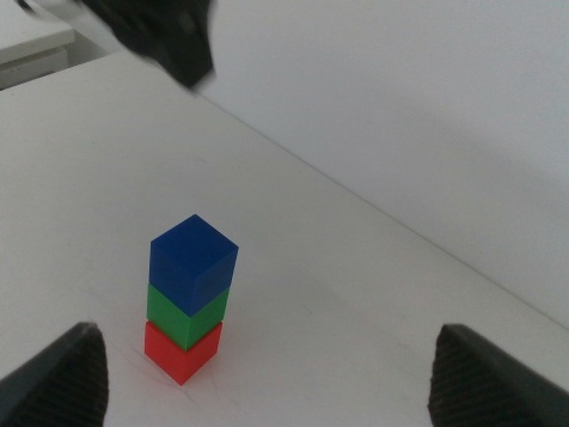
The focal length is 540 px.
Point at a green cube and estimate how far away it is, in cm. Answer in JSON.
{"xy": [184, 328], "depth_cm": 44.4}
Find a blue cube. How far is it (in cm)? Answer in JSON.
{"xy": [194, 252], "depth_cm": 41.6}
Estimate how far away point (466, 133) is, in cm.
61.4
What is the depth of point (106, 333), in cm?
52.6
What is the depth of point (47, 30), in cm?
93.5
